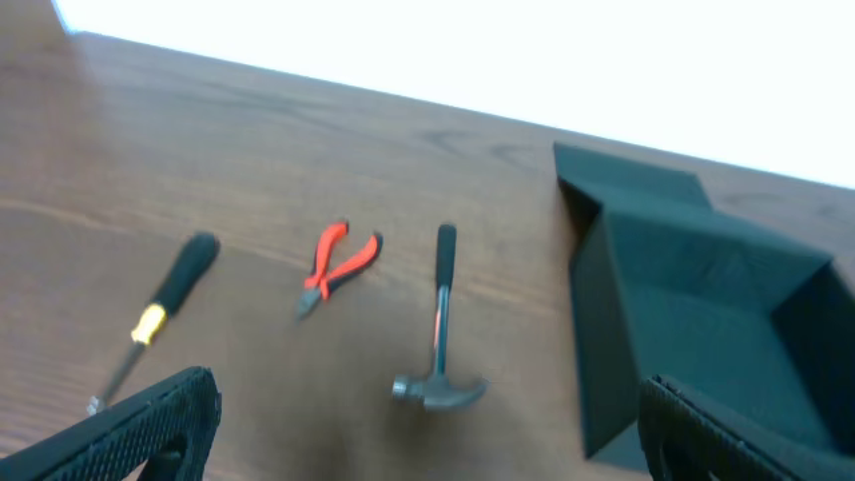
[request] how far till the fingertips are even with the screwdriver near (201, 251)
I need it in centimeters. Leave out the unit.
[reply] 23.3
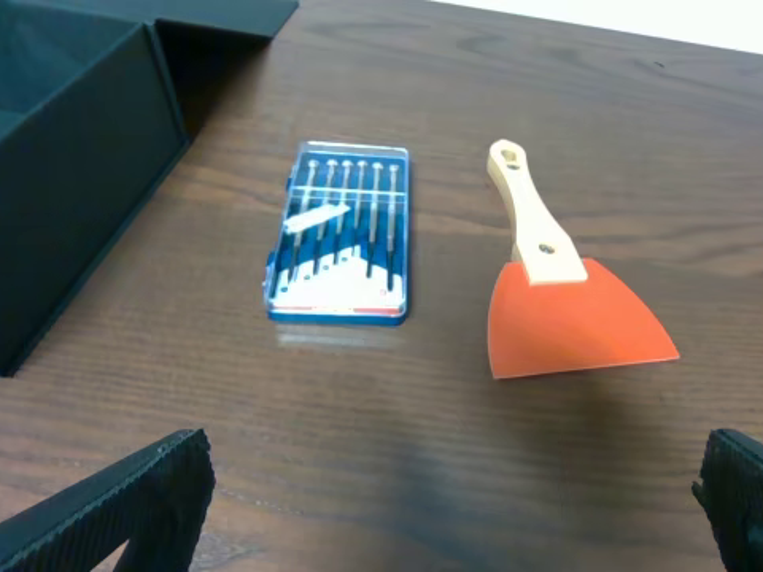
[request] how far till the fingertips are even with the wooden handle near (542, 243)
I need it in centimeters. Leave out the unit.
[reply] 20.7
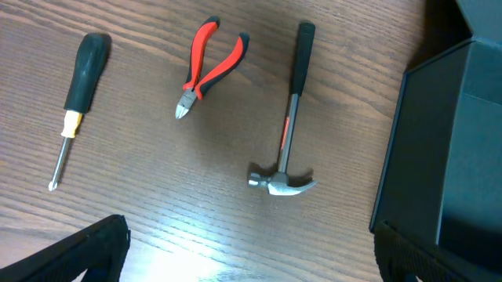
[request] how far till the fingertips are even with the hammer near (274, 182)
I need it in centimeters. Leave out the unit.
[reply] 13.2
